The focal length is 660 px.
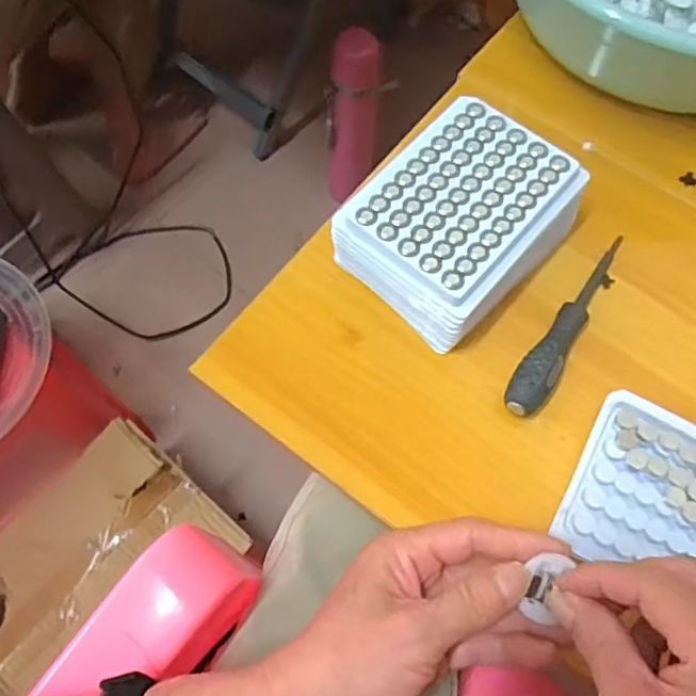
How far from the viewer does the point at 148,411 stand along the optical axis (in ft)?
2.773

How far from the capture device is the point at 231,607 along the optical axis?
1.255ft

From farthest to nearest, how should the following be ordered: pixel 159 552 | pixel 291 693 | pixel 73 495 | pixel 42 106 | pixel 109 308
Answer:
pixel 42 106
pixel 109 308
pixel 73 495
pixel 159 552
pixel 291 693

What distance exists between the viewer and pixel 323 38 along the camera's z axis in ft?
2.935

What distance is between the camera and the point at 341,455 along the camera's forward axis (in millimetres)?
372

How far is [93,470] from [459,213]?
18.90 inches

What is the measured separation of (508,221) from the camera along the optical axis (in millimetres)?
367

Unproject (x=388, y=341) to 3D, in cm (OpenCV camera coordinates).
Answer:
(2.5, -0.4, 40.3)

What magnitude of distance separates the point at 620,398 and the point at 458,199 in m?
0.144

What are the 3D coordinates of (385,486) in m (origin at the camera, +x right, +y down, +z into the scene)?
(0.021, 0.077, 0.365)

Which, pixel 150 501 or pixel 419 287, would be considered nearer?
pixel 419 287

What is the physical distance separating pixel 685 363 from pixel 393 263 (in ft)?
0.624

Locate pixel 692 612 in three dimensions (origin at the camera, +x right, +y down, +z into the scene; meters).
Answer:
(0.133, 0.102, 0.254)

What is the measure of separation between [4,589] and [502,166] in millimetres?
575

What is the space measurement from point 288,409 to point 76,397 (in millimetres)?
535

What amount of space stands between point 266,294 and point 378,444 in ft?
0.380

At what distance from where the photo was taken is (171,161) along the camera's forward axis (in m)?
0.978

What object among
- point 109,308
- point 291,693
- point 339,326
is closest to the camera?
point 291,693

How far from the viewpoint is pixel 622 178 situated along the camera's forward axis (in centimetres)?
43.9

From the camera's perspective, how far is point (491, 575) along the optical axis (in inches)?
11.99

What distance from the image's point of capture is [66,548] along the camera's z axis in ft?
2.077

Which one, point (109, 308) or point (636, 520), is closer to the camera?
point (636, 520)

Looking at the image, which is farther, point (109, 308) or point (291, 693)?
point (109, 308)
